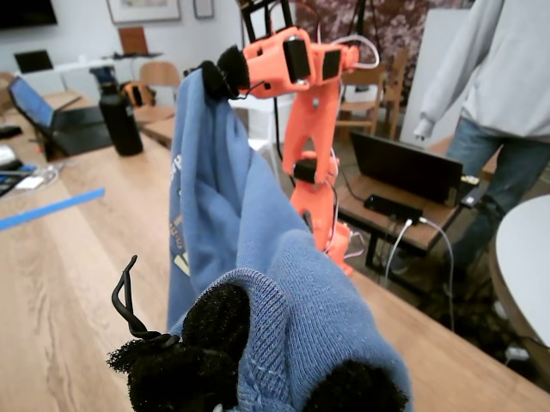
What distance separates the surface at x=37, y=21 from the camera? 252 centimetres.
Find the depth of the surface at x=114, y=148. 99 centimetres.
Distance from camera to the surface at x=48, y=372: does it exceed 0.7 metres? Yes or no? No.
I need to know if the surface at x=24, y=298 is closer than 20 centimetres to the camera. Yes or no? No.
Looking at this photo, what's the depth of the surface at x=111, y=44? 295 centimetres.
